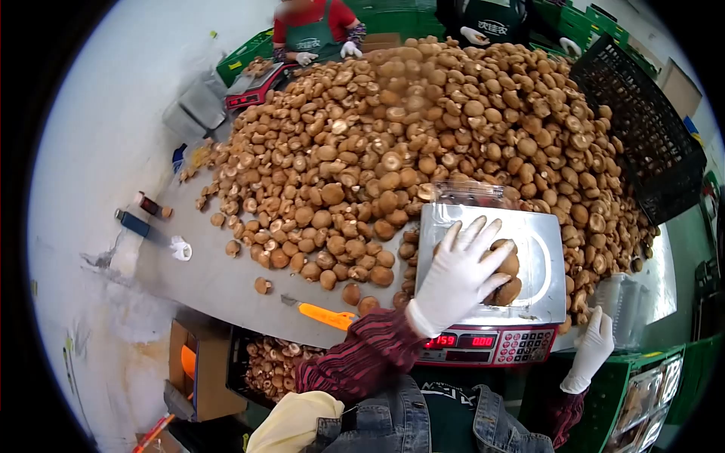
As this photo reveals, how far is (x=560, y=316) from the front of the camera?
1.035ft

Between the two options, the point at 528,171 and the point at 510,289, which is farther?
the point at 528,171

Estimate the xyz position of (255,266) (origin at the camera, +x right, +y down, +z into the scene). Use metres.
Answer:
(-0.346, 0.077, 0.556)

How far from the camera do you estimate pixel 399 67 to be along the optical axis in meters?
0.46

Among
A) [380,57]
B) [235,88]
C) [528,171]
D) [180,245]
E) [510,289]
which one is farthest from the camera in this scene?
[235,88]

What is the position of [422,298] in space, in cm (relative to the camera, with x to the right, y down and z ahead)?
(4.8, 7.3, 27.3)

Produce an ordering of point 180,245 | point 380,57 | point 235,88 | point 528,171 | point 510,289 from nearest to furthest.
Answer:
point 510,289, point 528,171, point 380,57, point 180,245, point 235,88

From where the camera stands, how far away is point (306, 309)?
470mm

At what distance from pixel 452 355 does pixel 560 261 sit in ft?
0.92

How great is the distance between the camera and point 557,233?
14.61 inches

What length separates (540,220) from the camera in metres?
0.39

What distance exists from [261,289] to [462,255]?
0.47 meters

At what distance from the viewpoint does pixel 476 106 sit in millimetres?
437

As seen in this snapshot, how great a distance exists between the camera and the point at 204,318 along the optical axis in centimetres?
113.0

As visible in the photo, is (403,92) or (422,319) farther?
(403,92)

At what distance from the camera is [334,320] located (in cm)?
45.8

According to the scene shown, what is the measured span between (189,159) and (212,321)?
101.6cm

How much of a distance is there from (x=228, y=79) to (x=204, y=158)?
902mm

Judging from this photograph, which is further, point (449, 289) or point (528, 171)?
point (528, 171)

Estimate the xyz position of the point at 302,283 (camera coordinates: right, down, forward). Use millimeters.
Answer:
(-192, 107, 520)

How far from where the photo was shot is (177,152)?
2.699ft

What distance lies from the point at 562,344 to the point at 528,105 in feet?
1.87

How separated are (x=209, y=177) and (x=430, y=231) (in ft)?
3.07
